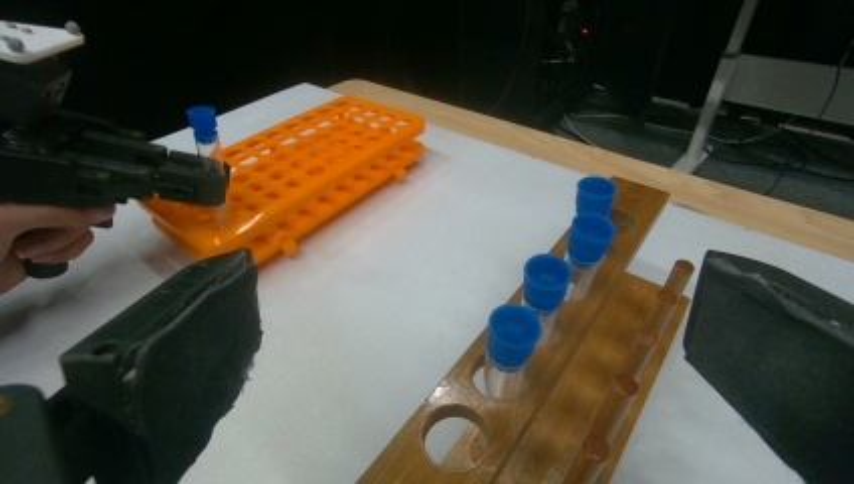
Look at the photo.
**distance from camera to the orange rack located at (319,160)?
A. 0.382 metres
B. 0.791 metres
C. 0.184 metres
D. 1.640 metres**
A. 0.382 metres

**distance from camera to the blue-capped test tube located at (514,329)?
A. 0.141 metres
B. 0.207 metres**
A. 0.141 metres

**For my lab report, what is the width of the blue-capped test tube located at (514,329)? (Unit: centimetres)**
1.3 centimetres

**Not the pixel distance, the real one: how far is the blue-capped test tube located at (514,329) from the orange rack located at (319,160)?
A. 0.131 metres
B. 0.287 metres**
B. 0.287 metres

